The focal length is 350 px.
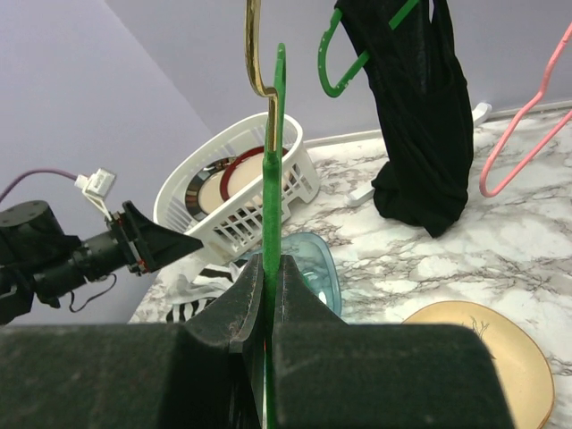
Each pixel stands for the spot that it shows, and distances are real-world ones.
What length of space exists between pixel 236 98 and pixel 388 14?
2.056 feet

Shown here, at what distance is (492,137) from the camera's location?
2.358 ft

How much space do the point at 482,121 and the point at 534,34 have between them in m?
0.176

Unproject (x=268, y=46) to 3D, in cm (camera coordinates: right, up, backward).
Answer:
(-4.8, 41.4, -85.2)

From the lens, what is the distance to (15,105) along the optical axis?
0.740 meters

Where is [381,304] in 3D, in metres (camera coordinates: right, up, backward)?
(0.159, -0.150, -0.598)

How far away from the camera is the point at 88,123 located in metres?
0.859

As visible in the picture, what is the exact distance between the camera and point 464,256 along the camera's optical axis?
58.1 cm

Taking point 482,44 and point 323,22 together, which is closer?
point 482,44

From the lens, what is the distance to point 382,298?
605 mm

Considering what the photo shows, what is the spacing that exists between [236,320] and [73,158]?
2.999 ft

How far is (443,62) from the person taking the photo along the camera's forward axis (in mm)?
553

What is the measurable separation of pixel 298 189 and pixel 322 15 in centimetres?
37.5

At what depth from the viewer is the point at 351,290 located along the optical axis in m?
0.643

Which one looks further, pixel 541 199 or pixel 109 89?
pixel 109 89

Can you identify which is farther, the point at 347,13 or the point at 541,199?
the point at 541,199

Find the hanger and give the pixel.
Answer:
(273, 224)

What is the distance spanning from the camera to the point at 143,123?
3.226ft
